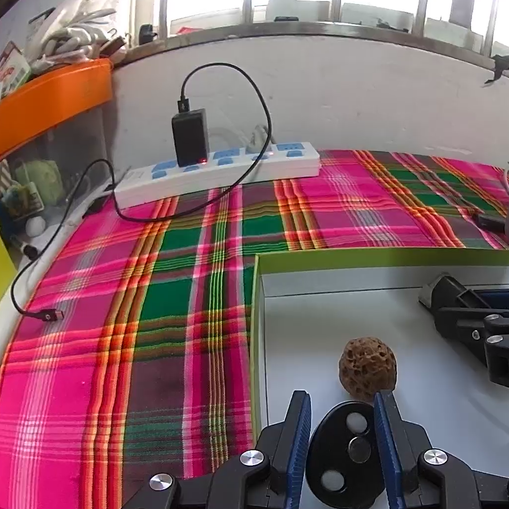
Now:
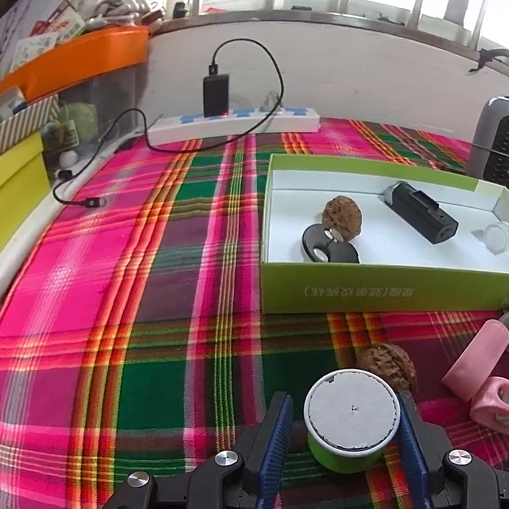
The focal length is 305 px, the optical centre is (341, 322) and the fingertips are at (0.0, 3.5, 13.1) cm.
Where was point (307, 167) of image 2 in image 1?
[307, 265]
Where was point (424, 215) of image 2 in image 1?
[477, 330]
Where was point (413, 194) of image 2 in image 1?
[462, 298]
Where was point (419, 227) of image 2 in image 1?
[468, 348]
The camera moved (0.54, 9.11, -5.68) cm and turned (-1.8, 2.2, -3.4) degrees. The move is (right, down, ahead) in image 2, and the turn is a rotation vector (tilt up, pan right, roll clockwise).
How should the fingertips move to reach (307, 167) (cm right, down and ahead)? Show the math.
In image 1: (307, 265)
Lens distortion: too large to triangulate
Depth by eye: about 23.3 cm
Right of the camera: about -2.9 cm
Down from the camera: about -13.1 cm
Offset = (right, down, depth) - fingertips = (-2.9, -13.1, 23.3) - (0.0, 3.5, 13.1) = (-2.9, -16.6, 10.2) cm
Between the fingers? no
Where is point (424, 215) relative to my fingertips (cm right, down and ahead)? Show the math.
In image 1: (477, 330)
Lens distortion: too large to triangulate
Depth by eye: about 22.4 cm
Right of the camera: about 6.5 cm
Down from the camera: about -8.5 cm
Offset = (right, down, depth) - fingertips = (6.5, -8.5, 22.4) - (0.0, 3.5, 13.1) = (6.5, -12.0, 9.3) cm
Between the fingers? no
